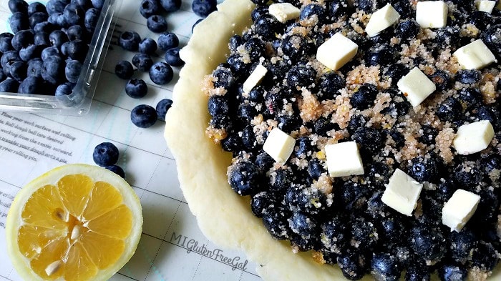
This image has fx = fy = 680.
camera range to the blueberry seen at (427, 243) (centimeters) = 28.3
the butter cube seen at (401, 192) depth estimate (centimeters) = 28.5
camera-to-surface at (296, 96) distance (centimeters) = 31.5
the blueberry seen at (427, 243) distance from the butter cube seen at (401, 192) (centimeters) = 2.4
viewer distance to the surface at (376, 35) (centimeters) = 32.5
